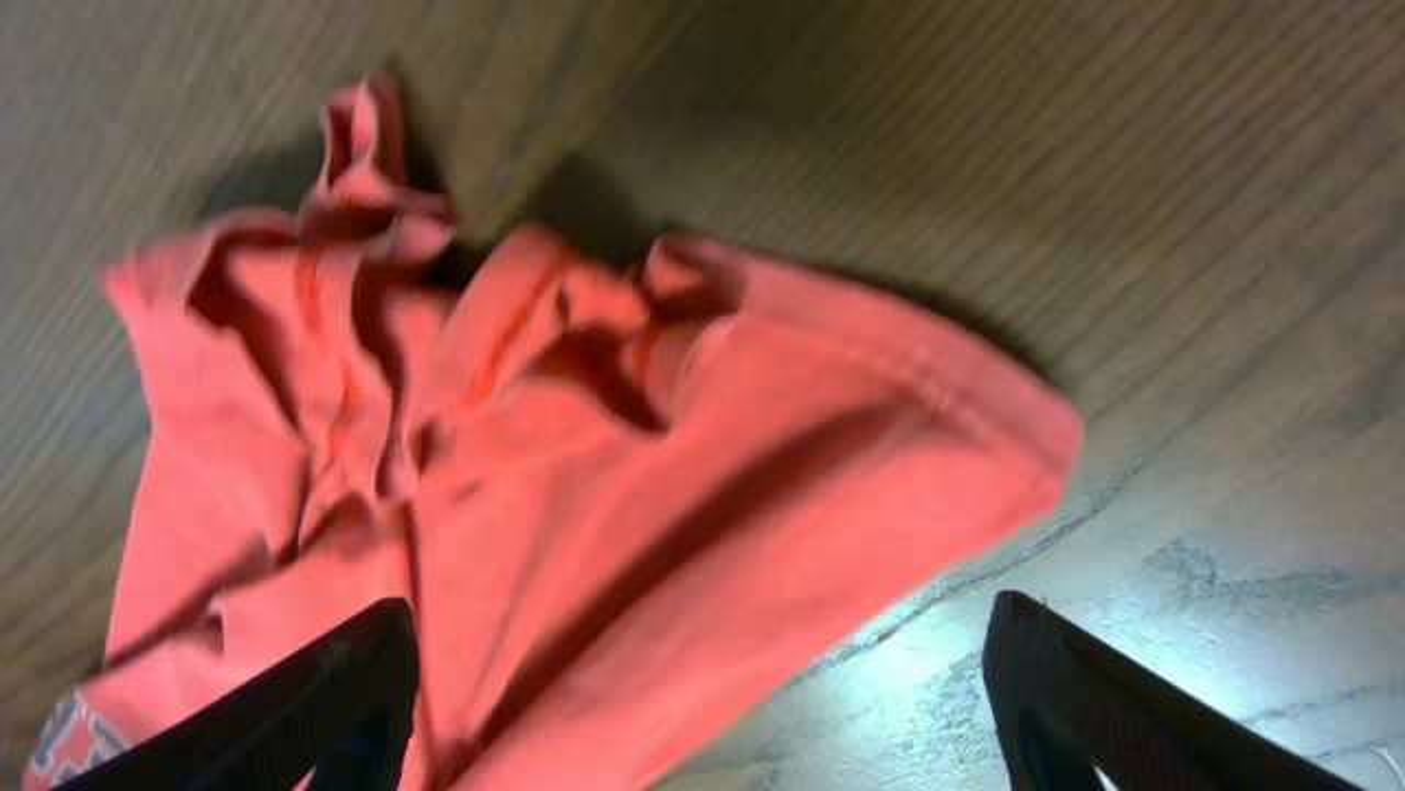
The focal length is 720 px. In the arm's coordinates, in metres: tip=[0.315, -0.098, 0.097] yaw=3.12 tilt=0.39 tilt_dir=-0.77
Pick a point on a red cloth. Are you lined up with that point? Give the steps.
Red cloth: at (650, 469)
Spot straight below the gripper: (808, 461)
Gap right in the picture ~ -0.047 m
Gap up in the picture ~ -0.008 m
Picture right, in the arm's axes = (cos(yaw), sin(yaw)) = (cos(3.12), sin(3.12)) = (-1.000, 0.022)
Picture up, in the arm's axes = (-sin(yaw), cos(yaw)) = (-0.022, -1.000)
Move = gap right * picture right + gap up * picture up = -0.047 * (-1.000, 0.022) + (-0.008) * (-0.022, -1.000) = (0.047, 0.007) m
Goal = tip + move = (0.315, -0.098) + (0.047, 0.007) = (0.362, -0.091) m
Distance to move = sqrt(0.047**2 + 0.007**2) = 0.048 m
Lined up (within 0.02 m)? 0.048 >= 0.02, so no
